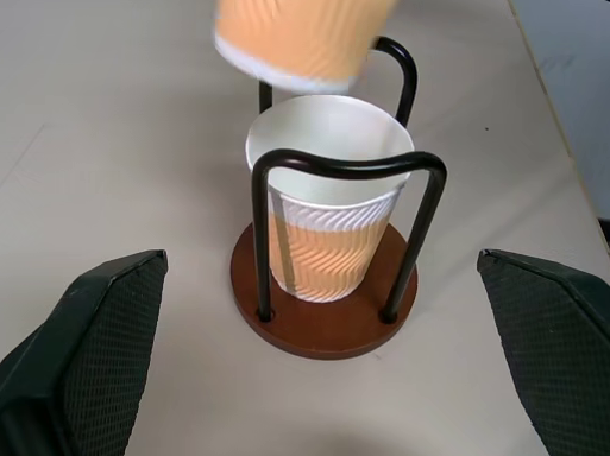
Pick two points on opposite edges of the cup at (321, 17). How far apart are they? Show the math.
True span ≈ 5.7 cm
Endpoints: (217, 17), (387, 17)
Span in pixels = 387 - 217 = 170 px
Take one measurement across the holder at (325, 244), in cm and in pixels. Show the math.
True span ≈ 7.5 cm
Endpoints: (249, 226), (414, 266)
Span in pixels = √((414 - 249)² + (266 - 226)²) = 170 px
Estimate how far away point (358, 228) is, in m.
0.19
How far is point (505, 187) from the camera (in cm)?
31.1
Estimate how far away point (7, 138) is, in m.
0.35
